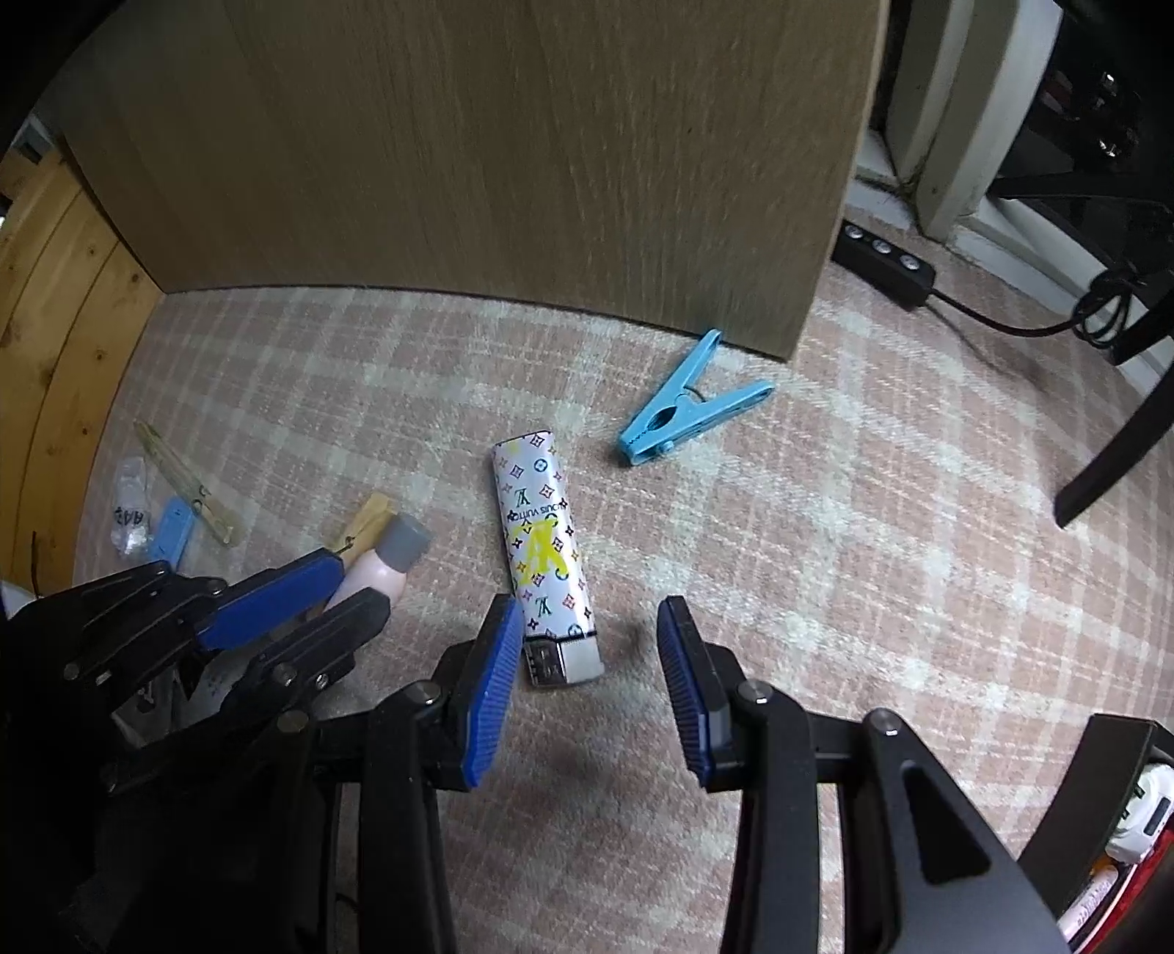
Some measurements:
After a quarter turn counterclockwise, is the grey cap at <405, 538> above or below the blue plastic clothespin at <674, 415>?
below
Always grabbing the rightmost remaining item in view, which of the grey cap at <405, 538> or the blue plastic clothespin gets picked second?
the grey cap
Viewing this photo on a small screen that starts at the top and scrolls down, which of the patterned white lighter or the blue plastic clothespin comes into view first?
the blue plastic clothespin
